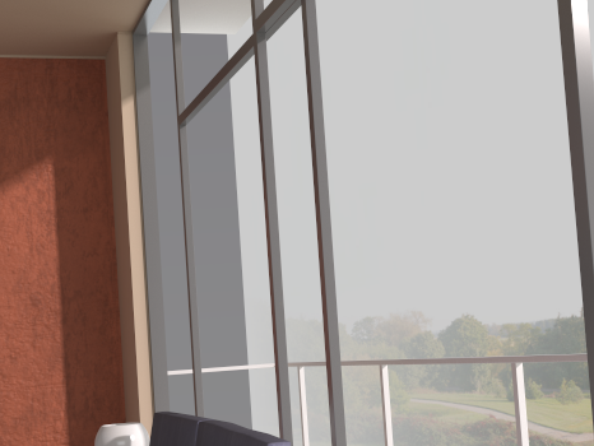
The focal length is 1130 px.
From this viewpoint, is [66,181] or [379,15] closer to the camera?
[66,181]

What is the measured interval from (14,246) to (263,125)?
3.37 m

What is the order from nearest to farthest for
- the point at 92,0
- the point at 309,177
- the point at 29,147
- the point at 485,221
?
the point at 92,0 → the point at 29,147 → the point at 485,221 → the point at 309,177

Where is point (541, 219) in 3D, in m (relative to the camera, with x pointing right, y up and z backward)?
(4.95, 0.06, -22.77)

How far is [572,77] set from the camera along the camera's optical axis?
218 centimetres

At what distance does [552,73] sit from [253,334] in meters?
8.53

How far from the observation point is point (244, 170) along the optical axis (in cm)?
2541

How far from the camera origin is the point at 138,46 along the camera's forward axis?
6.96m

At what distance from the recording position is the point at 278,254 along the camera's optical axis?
4252 millimetres

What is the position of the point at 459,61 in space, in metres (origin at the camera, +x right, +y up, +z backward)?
(3.40, 3.36, -23.68)

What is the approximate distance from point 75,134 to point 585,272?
18.5 ft

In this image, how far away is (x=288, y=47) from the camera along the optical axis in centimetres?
2522

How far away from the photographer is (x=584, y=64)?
7.12ft

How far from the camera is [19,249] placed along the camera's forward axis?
7199 mm

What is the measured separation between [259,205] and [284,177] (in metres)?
0.86

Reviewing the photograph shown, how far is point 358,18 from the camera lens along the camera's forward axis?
80.8ft

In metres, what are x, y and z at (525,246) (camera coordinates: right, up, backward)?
(4.65, -0.48, -22.84)

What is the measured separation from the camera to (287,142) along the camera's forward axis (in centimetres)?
2505

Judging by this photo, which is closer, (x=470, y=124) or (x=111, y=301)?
(x=111, y=301)

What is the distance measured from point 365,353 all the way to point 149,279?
17.5 m

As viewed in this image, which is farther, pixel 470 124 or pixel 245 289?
pixel 245 289

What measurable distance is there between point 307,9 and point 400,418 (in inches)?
803

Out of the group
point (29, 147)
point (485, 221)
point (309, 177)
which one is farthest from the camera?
point (309, 177)
